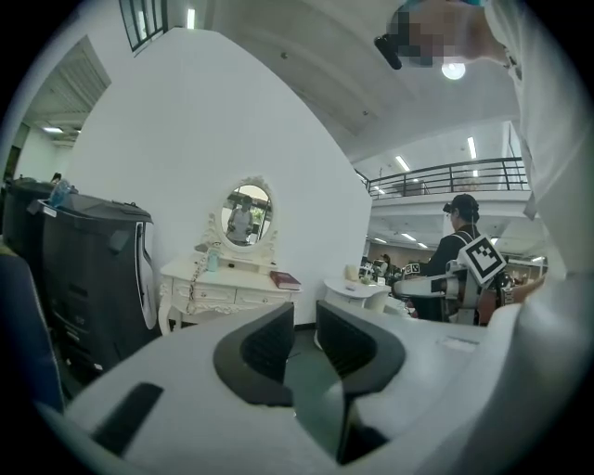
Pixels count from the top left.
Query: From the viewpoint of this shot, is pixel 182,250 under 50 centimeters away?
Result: nope
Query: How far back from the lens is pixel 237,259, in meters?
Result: 1.126 meters
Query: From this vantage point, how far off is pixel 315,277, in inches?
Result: 64.1 inches
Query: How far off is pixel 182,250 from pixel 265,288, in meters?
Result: 0.770 meters
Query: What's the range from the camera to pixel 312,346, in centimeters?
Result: 133.7 centimeters
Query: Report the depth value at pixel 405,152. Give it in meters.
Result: 3.556 meters
